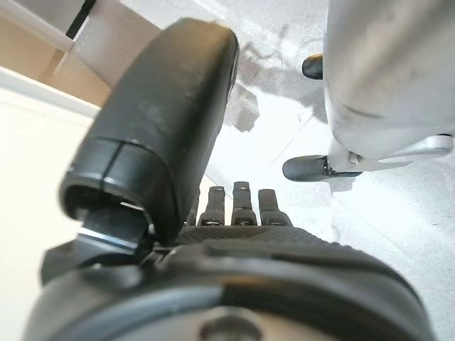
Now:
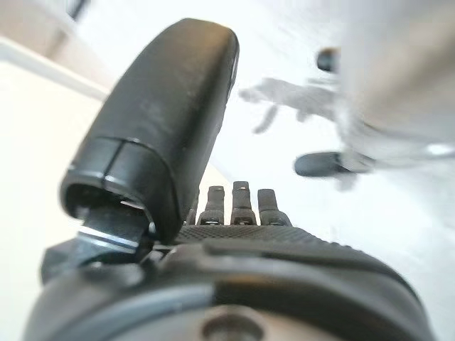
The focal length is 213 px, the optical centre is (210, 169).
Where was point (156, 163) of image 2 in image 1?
on the gripper
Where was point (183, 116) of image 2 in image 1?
on the gripper
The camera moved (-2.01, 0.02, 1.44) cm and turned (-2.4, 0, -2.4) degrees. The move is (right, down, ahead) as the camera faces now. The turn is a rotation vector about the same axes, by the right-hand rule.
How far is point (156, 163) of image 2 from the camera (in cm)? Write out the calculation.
Match in image 1: it moves with the camera, so can't triangulate
Depth ≈ 4.4 cm
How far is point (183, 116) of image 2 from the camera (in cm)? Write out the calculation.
Match in image 1: it moves with the camera, so can't triangulate
Depth ≈ 5.0 cm
